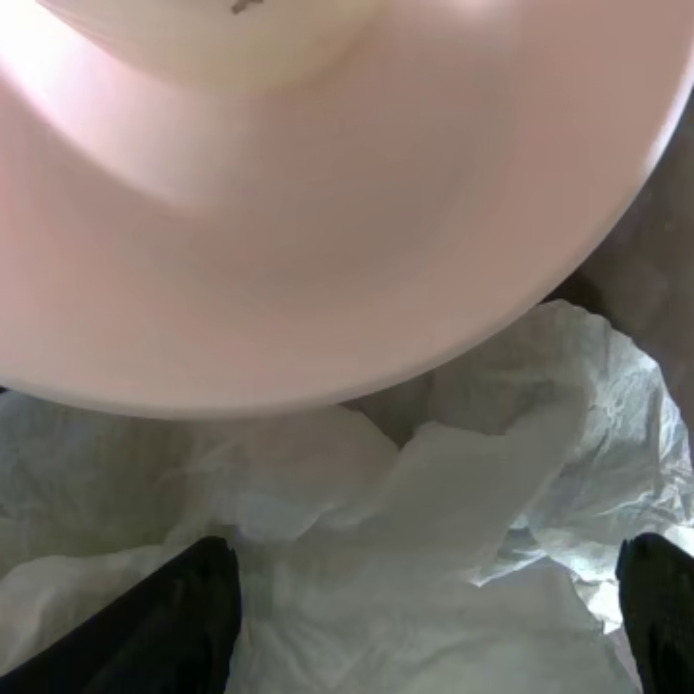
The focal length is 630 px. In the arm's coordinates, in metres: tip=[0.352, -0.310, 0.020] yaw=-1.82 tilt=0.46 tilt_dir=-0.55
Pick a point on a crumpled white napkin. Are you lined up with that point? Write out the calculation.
Crumpled white napkin: pixel (440, 490)
Going straight down, the gripper lands at: (415, 562)
Gap right in the image ~ 0.004 m
Gap up in the image ~ 0.011 m
Image right, in the arm's axes = (cos(yaw), sin(yaw)) = (cos(-1.82), sin(-1.82)) = (-0.247, -0.969)
Image up, in the arm's axes = (-sin(yaw), cos(yaw)) = (0.969, -0.247)
Move = gap right * image right + gap up * image up = 0.004 * (-0.247, -0.969) + 0.011 * (0.969, -0.247) = (0.010, -0.007) m
Target = tip + move = (0.352, -0.310) + (0.010, -0.007) = (0.362, -0.317) m
Distance to move = sqrt(0.010**2 + (-0.007)**2) = 0.012 m
Lined up (within 0.02 m)? 0.012 < 0.02, so yes
